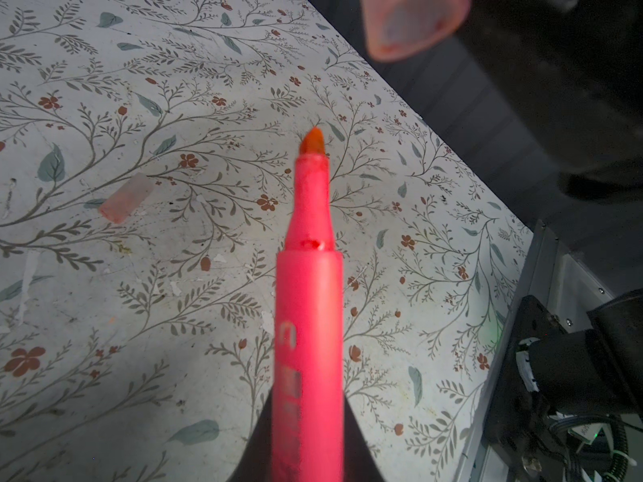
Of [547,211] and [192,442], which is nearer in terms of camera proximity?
[192,442]

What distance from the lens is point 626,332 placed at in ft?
0.731

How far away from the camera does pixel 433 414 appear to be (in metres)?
0.222

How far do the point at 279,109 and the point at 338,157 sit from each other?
0.089 m

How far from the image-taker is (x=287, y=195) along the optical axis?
263 mm

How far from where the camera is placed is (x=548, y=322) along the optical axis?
13.50 inches

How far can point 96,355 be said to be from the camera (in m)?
0.143

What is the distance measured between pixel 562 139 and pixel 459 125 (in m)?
0.520

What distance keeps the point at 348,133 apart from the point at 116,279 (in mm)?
301

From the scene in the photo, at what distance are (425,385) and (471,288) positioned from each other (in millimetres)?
137

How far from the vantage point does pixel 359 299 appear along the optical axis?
243 millimetres

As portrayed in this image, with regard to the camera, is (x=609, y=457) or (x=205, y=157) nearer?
(x=205, y=157)

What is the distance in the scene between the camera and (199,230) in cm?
20.5

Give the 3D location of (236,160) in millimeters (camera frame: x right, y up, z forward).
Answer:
(-81, 72, 255)

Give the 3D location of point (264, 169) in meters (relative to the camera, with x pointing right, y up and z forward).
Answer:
(-0.057, 0.066, 0.265)

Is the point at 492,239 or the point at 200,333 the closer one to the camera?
the point at 200,333

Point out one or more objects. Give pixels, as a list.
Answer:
- pink-red marker pen (309, 317)

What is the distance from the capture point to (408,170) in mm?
383
